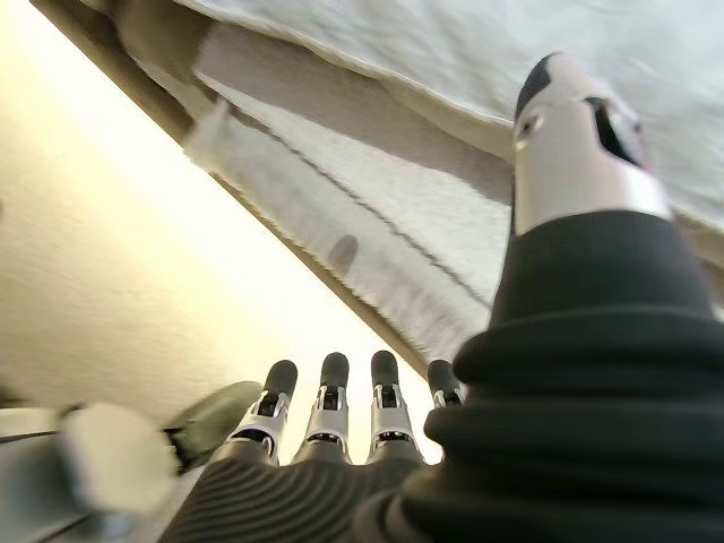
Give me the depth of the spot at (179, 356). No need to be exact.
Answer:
43 cm
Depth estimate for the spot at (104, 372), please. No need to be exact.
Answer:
41 cm
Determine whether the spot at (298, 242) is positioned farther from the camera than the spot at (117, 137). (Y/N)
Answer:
N
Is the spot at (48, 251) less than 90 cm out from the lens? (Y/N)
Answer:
Y
